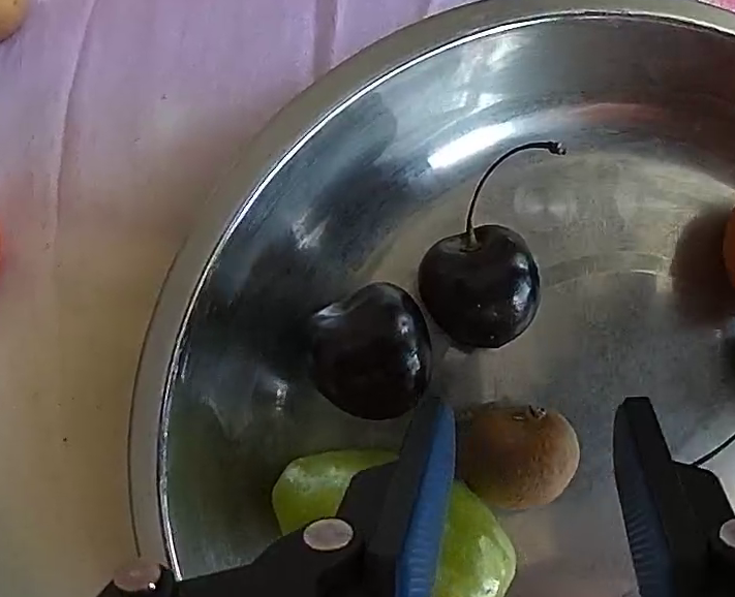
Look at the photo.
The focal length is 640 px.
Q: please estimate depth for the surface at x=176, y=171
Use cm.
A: 15.7 centimetres
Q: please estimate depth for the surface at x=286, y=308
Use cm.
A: 14.6 centimetres
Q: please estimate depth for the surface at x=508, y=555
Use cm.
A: 12.6 centimetres
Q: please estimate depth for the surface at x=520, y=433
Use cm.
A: 13.2 centimetres
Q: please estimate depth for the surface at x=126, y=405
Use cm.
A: 15.4 centimetres
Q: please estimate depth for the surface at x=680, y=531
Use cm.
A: 7.3 centimetres
